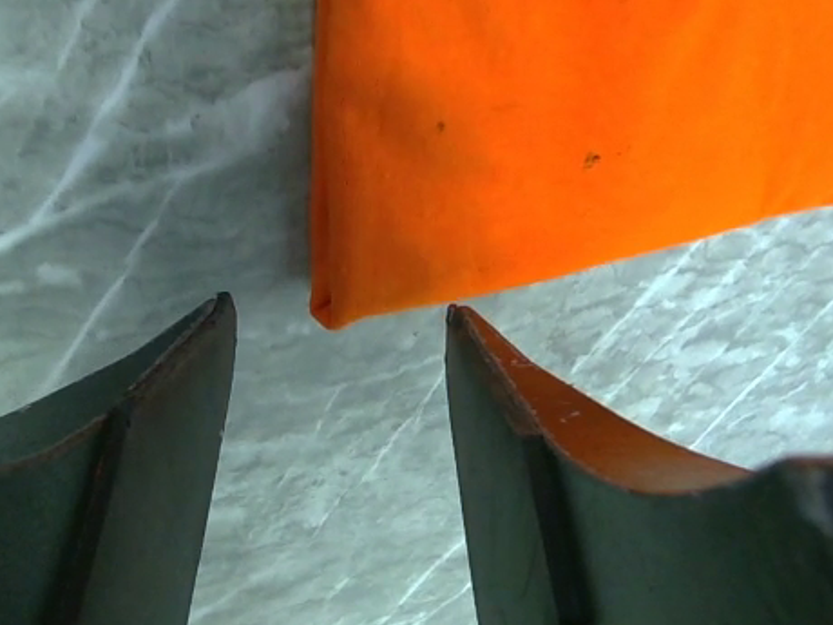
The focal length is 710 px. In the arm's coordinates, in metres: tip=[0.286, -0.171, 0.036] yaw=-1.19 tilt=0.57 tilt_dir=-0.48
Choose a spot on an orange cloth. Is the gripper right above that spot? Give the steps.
Orange cloth: at (629, 24)
Spot straight below the gripper: (306, 272)
Gap right in the image: about 0.079 m
Gap up in the image: about 0.050 m
Image right, in the arm's axes = (cos(yaw), sin(yaw)) = (cos(-1.19), sin(-1.19)) = (0.372, -0.928)
Image up, in the arm's axes = (-sin(yaw), cos(yaw)) = (0.928, 0.372)
Move = gap right * image right + gap up * image up = 0.079 * (0.372, -0.928) + 0.050 * (0.928, 0.372) = (0.076, -0.055) m
Target = tip + move = (0.286, -0.171) + (0.076, -0.055) = (0.362, -0.226) m
Distance to move = sqrt(0.076^2 + (-0.055)^2) = 0.094 m
Lined up (within 0.02 m)? 0.094 >= 0.02, so no
